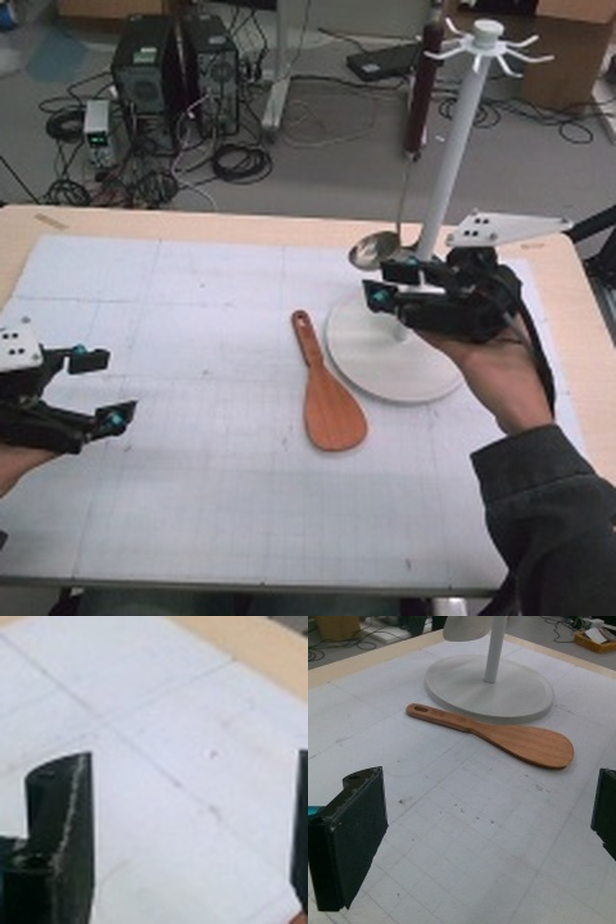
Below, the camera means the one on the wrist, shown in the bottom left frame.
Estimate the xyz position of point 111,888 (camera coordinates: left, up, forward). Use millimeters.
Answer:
(25, -70, 387)

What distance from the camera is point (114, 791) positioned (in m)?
0.45

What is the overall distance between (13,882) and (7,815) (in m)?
0.38

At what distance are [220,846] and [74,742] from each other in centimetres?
14.9

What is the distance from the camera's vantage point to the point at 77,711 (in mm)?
523

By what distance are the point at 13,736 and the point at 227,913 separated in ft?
0.75

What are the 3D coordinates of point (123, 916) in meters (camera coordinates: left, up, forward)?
(0.018, -0.083, 0.373)

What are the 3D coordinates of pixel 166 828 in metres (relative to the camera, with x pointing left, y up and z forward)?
(-0.007, -0.037, 0.422)

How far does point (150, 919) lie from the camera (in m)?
0.37

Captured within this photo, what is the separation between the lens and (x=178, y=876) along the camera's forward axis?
0.39 meters

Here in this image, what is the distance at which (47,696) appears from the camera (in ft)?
1.78

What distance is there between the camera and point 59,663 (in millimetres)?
580

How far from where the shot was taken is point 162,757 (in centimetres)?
47.5

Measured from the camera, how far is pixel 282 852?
39.9cm

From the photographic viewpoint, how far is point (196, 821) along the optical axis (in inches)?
16.68
